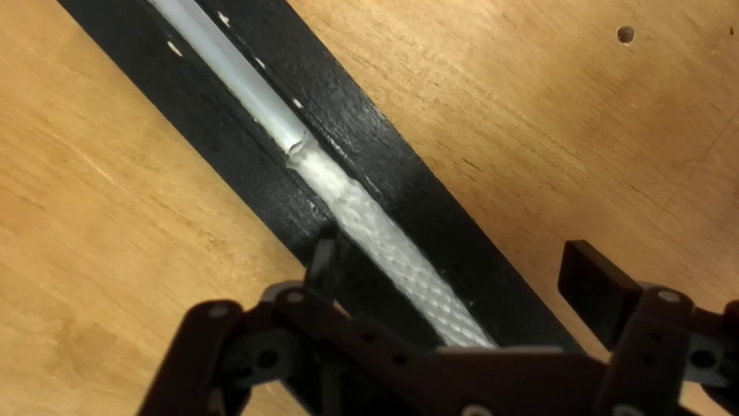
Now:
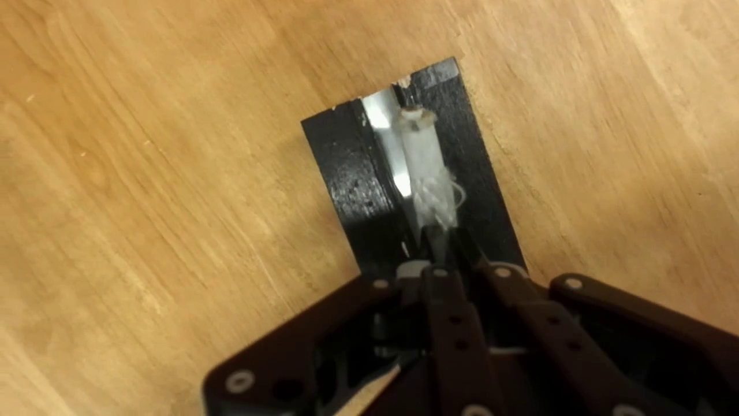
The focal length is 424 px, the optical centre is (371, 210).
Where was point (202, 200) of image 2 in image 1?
[4, 117]
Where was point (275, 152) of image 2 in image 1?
[57, 40]
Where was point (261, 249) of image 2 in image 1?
[84, 147]
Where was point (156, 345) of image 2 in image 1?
[16, 289]
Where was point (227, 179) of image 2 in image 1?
[20, 86]
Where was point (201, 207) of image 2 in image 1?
[5, 125]
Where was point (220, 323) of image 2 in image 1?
[73, 241]
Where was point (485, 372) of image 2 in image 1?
on the gripper
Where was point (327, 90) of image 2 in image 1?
out of view
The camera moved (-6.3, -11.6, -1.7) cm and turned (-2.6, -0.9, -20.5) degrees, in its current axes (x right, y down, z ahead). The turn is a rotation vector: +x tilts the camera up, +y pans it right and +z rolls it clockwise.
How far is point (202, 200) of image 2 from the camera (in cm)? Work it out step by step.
Match in image 1: (4, 117)
Lens distortion: small
Corrected for the turn = (4, 117) rotated by (2.6, 0.9, 20.5) degrees = (68, -24)
Disparity in y = -24 - 200 = -224 px
Pixels from centre = -24 - 210 = -234 px
Depth = (focal length * move down - pixels from centre * move ahead) / disparity = (424 * (-11.6) - (-234) * (-1.7)) / (-224) = (-4918.4 - 397.8) / (-224) = -5316.2 / (-224) = 23.7 cm
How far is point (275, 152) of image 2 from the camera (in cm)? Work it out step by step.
Match in image 1: (57, 40)
Lens distortion: small
Corrected for the turn = (57, 40) rotated by (2.6, 0.9, 20.5) degrees = (143, -81)
Disparity in y = -81 - 152 = -233 px
Pixels from centre = -81 - 210 = -291 px
Depth = (focal length * move down - pixels from centre * move ahead) / disparity = (424 * (-11.6) - (-291) * (-1.7)) / (-233) = (-4918.4 - 494.7) / (-233) = -5413.1 / (-233) = 23.2 cm
